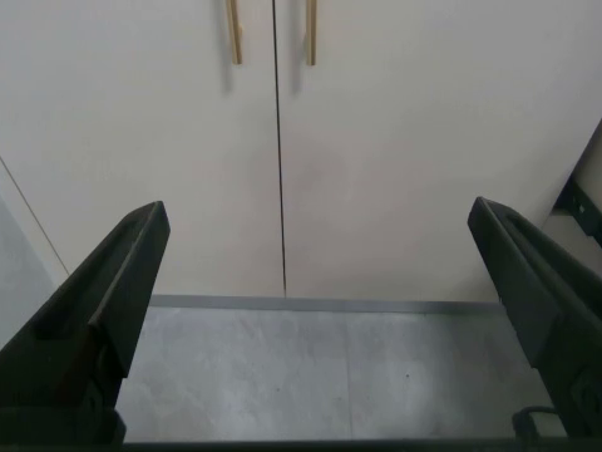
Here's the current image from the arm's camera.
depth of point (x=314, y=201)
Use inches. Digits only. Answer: 23.8
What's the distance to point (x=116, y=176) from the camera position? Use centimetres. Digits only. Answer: 57.9
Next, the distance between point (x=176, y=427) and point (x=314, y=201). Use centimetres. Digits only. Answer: 46.2
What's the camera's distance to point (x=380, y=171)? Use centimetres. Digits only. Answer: 56.6
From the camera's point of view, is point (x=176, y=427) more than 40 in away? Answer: no
